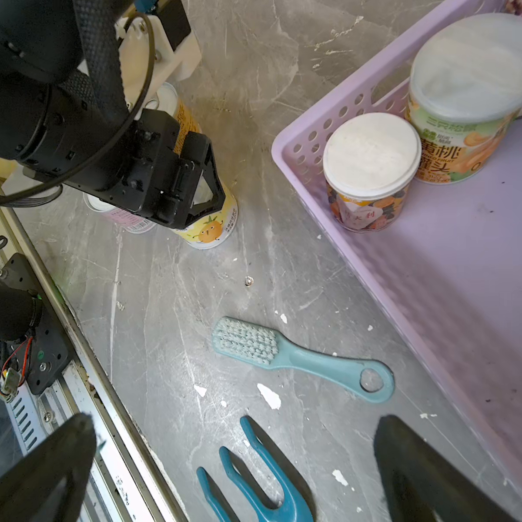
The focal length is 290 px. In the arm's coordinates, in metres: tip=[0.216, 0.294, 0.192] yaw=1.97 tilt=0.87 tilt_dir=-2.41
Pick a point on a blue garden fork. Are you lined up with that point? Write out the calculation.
Blue garden fork: pixel (291, 506)
Going straight down, the gripper lands at: (305, 396)
Gap right in the image ≈ -0.015 m
Gap up in the image ≈ -0.075 m
Image right, in the arm's axes = (cos(yaw), sin(yaw)) = (cos(1.97), sin(1.97)) = (-0.389, 0.921)
Image up, in the arm's axes = (-sin(yaw), cos(yaw)) = (-0.921, -0.389)
Move = gap right * image right + gap up * image up = -0.015 * (-0.389, 0.921) + (-0.075) * (-0.921, -0.389) = (0.075, 0.015) m
Goal = tip + move = (0.216, 0.294) + (0.075, 0.015) = (0.291, 0.309) m
Distance to move = sqrt(0.075^2 + 0.015^2) = 0.076 m
Lined up (within 0.02 m)? 0.076 >= 0.02, so no
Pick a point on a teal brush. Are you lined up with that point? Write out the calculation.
Teal brush: pixel (290, 356)
Going straight down, the gripper lands at: (305, 396)
Gap right in the image ≈ -0.011 m
Gap up in the image ≈ 0.031 m
Image right, in the arm's axes = (cos(yaw), sin(yaw)) = (cos(1.97), sin(1.97)) = (-0.389, 0.921)
Image up, in the arm's axes = (-sin(yaw), cos(yaw)) = (-0.921, -0.389)
Move = gap right * image right + gap up * image up = -0.011 * (-0.389, 0.921) + 0.031 * (-0.921, -0.389) = (-0.024, -0.022) m
Goal = tip + move = (0.216, 0.294) + (-0.024, -0.022) = (0.192, 0.272) m
Distance to move = sqrt((-0.024)^2 + (-0.022)^2) = 0.033 m
Lined up (within 0.02 m)? 0.033 >= 0.02, so no
